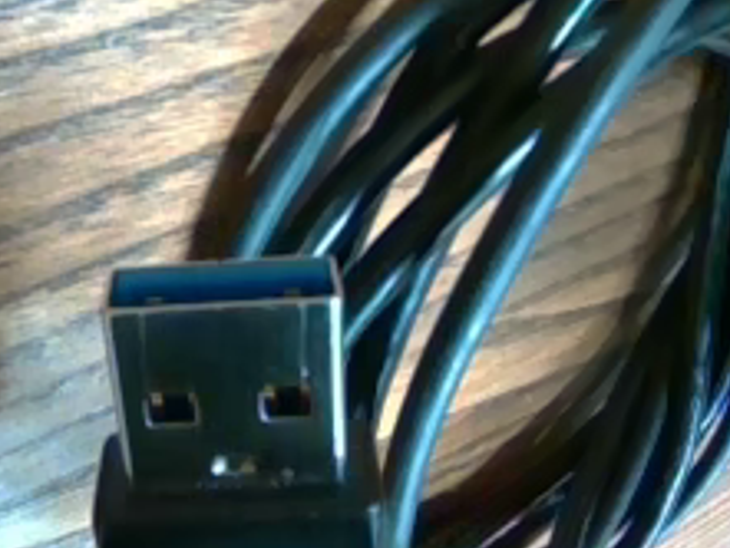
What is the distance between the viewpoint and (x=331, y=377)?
7.3 cm

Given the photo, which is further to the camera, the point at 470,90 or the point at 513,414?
the point at 513,414

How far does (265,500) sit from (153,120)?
0.04 m

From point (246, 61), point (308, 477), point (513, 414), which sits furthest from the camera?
point (513, 414)

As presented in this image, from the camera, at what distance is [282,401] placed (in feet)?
0.25

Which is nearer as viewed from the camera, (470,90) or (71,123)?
(71,123)

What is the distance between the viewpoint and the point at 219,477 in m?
0.08

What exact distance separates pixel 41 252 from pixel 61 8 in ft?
0.07

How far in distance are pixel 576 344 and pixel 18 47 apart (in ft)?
0.36

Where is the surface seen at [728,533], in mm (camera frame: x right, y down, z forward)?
(88, 63, 274)

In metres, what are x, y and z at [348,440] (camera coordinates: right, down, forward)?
(-0.001, 0.012, 0.080)

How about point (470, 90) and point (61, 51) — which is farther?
point (470, 90)

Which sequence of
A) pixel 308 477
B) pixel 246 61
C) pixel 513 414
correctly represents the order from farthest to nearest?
pixel 513 414 > pixel 246 61 > pixel 308 477

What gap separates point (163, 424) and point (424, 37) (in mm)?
51

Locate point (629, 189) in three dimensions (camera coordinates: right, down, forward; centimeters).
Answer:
(3.7, -1.2, 15.5)

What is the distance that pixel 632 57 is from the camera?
0.363ft

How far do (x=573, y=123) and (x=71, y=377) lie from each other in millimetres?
56

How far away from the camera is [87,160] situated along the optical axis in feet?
0.30

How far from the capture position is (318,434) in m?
0.07

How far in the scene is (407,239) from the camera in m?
0.12

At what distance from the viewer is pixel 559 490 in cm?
18.0

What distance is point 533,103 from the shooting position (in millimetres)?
114

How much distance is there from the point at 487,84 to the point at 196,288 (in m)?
0.05
